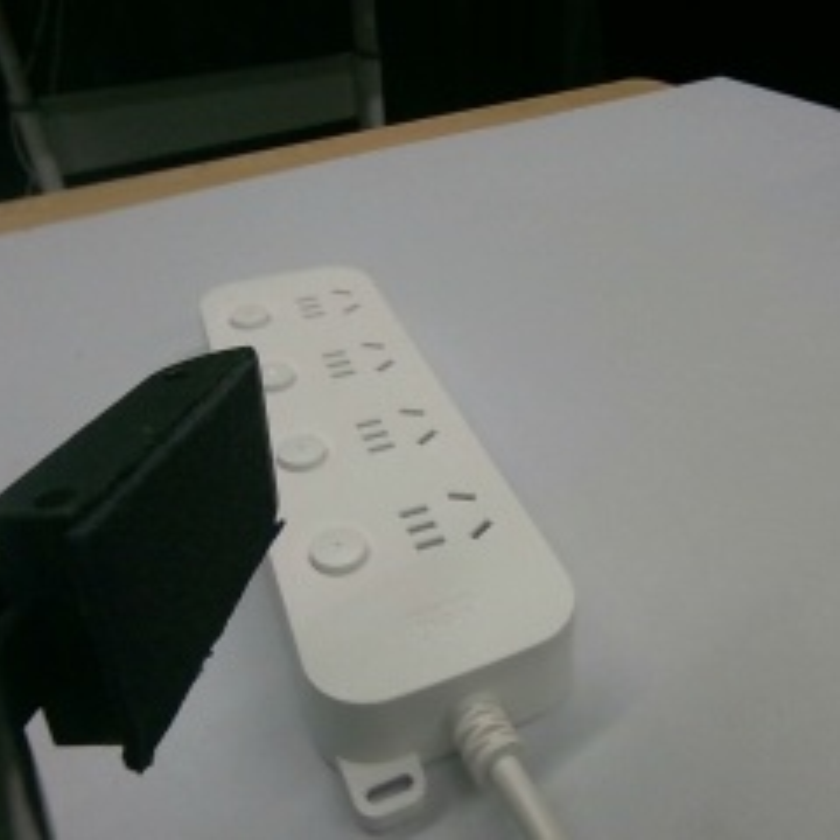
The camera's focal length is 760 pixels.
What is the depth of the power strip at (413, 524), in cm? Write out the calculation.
True span ≈ 6.6 cm
Edge pixels: (273, 564), (516, 496)
Span in pixels = √((516 − 273)² + (564 − 496)²) = 252 px
Depth = focal length × true span / span in pixels = 760 × 6.6 / 252 = 19.9 cm
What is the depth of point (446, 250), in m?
0.41
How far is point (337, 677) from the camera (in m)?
0.17
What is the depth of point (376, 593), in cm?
18.4
